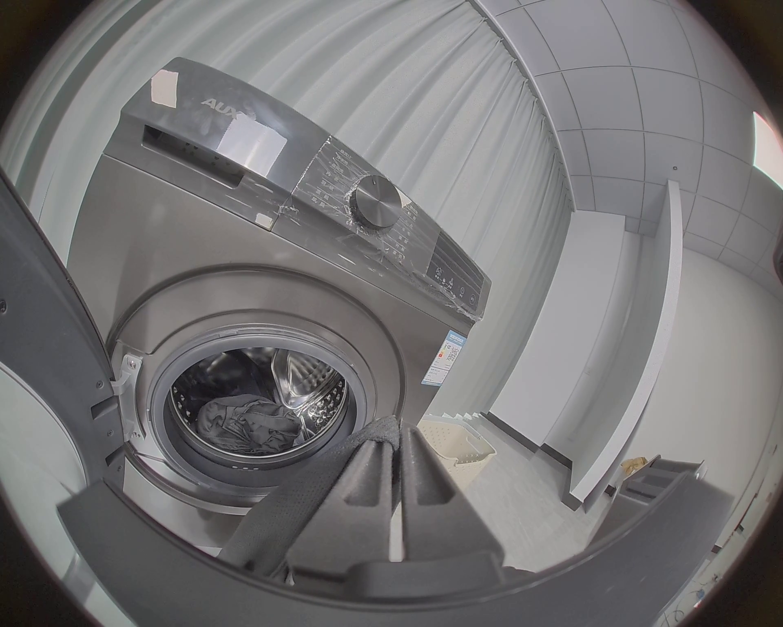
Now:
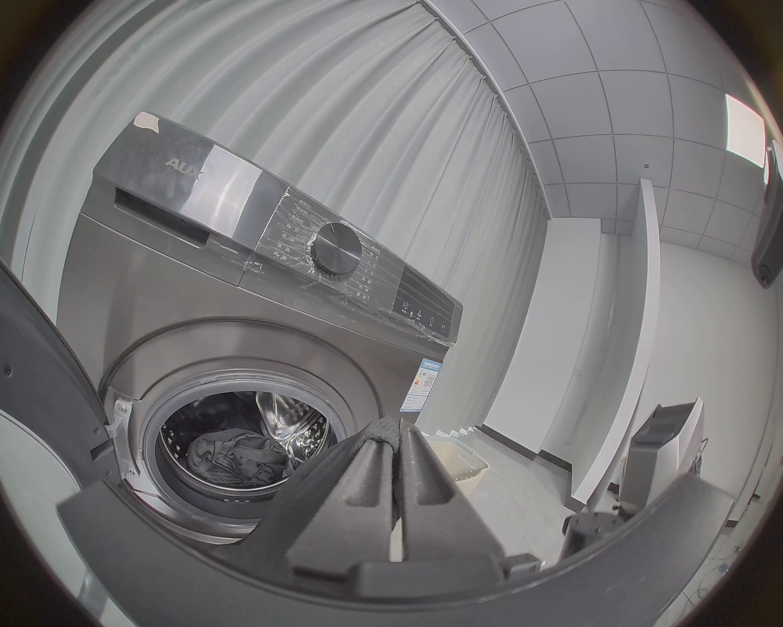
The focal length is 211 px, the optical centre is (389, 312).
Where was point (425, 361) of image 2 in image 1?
[451, 334]
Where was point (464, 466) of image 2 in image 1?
[471, 450]
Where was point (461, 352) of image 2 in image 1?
[476, 335]
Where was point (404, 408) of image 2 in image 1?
[425, 380]
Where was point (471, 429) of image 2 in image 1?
[476, 415]
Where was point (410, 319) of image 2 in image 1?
[442, 286]
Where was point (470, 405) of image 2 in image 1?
[477, 391]
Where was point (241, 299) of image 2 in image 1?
[272, 246]
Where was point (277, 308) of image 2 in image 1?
[310, 258]
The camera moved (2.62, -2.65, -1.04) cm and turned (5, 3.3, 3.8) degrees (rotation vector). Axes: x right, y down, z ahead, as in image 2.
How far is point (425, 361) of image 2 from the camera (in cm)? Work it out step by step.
Same point in image 1: (451, 334)
Lens distortion: small
With the camera's turn undone = (451, 334) rotated by (-5, -3.3, -3.8) degrees = (441, 349)
Disparity in x = 441 - 425 = 16 px
Pixels from centre = 441 - 389 = 52 px
Depth = (focal length * move right - pixels from centre * move ahead) / disparity = (211 * 2.62 - 52 * (-1.04)) / 16 = (552.82 - (-54.08)) / 16 = 606.9 / 16 = 37.9 cm
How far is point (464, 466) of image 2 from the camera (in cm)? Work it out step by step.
Same point in image 1: (471, 450)
Lens distortion: too large to triangulate
Estimated depth ≈ 80.5 cm
